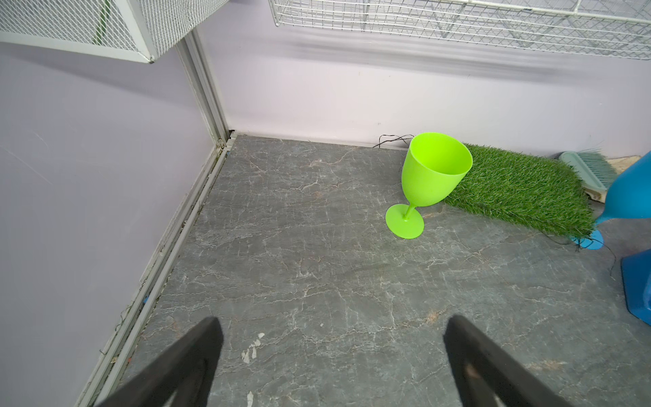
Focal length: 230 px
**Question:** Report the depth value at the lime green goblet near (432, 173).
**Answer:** I'd say 29.6 centimetres.

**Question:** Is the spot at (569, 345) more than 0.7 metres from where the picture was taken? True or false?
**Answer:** false

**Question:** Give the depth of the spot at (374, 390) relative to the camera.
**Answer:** Approximately 29.3 centimetres.

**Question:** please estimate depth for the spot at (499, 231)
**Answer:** The camera is 44.3 centimetres from the spot at (499, 231).

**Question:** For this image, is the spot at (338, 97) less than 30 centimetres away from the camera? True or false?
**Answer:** false

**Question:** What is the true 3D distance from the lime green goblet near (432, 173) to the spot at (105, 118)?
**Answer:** Estimated: 44.5 centimetres.

